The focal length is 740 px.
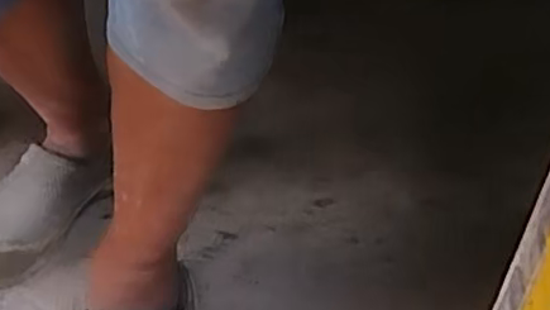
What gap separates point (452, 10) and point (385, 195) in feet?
5.626

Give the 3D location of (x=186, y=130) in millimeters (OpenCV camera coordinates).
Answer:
(-60, -16, 495)

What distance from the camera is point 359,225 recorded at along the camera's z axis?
32.85 inches

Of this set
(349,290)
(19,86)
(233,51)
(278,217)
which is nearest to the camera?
(233,51)

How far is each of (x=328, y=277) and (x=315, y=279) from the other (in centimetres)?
1.3

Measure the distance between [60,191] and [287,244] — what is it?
252 mm

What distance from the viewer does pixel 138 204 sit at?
1.757 feet

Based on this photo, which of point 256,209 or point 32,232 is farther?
point 256,209

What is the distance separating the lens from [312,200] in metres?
0.852

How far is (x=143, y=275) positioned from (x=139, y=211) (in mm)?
62

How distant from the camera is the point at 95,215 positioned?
2.595ft

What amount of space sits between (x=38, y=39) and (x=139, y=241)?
0.209m

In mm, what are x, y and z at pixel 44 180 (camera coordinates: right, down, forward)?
(-228, 25, 715)

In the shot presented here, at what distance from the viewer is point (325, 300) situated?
2.412 ft

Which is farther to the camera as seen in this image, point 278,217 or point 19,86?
point 278,217

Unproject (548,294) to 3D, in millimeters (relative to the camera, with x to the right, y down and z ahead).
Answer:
(101, 52, 280)

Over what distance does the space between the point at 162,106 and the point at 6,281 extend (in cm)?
30.0

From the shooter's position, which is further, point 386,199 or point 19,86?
point 386,199

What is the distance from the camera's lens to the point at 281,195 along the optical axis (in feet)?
2.817

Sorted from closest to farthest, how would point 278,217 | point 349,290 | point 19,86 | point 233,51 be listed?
point 233,51, point 19,86, point 349,290, point 278,217

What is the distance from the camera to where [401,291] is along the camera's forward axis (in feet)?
2.456

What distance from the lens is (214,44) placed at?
0.431m

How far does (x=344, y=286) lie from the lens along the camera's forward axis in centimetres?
75.4
